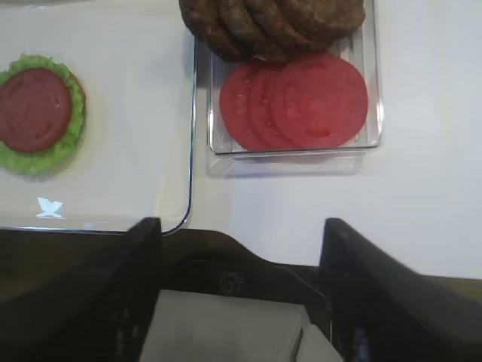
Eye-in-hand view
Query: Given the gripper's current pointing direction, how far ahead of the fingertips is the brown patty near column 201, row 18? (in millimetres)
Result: 196 millimetres
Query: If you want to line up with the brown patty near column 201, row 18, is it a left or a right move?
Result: Left
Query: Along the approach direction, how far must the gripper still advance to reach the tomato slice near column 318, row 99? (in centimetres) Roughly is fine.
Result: 19 centimetres
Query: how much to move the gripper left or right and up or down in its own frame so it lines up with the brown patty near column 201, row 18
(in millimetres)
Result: 30 millimetres to the left; 71 millimetres up
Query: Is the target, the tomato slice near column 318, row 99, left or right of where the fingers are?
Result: Right
